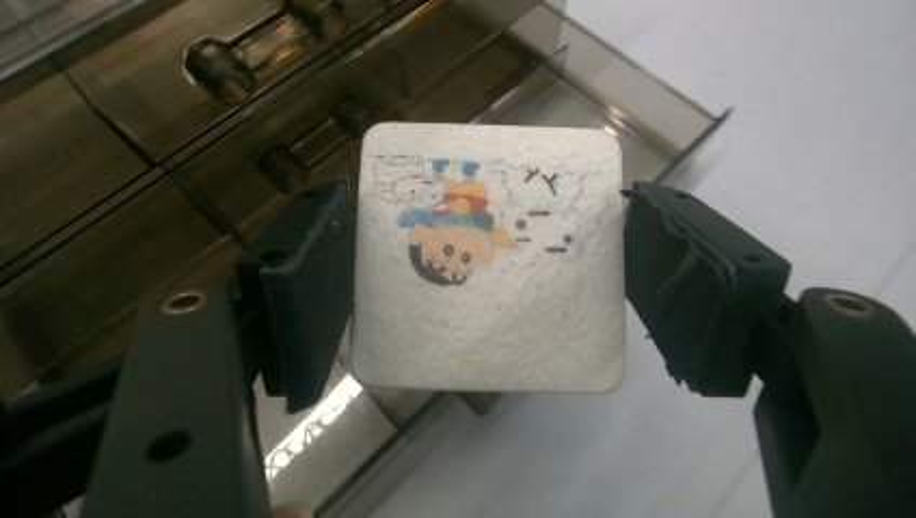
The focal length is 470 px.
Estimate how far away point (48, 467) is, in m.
0.06
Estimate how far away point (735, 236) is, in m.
0.08
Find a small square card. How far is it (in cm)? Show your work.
Position in the image: (491, 314)
Edge pixels: (358, 254), (623, 262)
Size in pixels = √((623 - 358)² + (262 - 254)²) = 265 px
Actual size ≈ 6.0 cm
Depth = focal length × actual size / size in pixels = 470 × 6.0 / 265 = 10.6 cm
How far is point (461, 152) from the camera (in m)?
0.11
